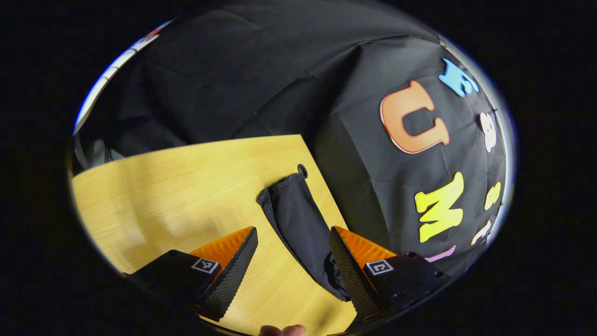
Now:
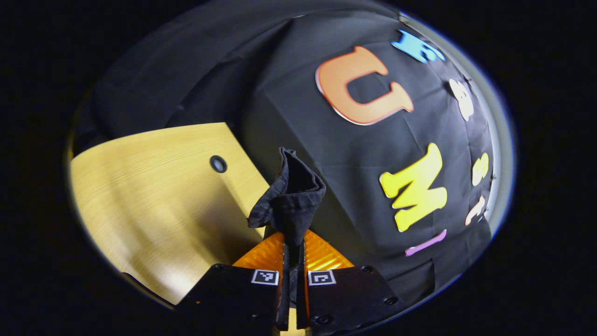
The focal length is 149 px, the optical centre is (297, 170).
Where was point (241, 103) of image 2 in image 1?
[315, 120]
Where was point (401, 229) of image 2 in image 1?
[422, 240]
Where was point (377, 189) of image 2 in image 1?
[411, 204]
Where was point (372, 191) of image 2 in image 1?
[407, 206]
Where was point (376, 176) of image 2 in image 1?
[412, 194]
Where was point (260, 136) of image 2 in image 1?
[331, 151]
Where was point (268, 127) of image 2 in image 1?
[339, 145]
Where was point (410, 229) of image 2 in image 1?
[428, 241]
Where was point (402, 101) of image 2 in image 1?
[441, 135]
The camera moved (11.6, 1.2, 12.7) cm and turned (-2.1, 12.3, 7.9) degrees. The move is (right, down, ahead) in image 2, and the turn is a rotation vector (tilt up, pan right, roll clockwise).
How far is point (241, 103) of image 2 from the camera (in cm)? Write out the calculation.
Same point in image 1: (315, 120)
Lens distortion: too large to triangulate
Estimated depth ≈ 46.0 cm
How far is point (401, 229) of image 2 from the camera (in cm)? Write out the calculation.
Same point in image 1: (422, 240)
Lens distortion: too large to triangulate
Estimated depth ≈ 49.2 cm
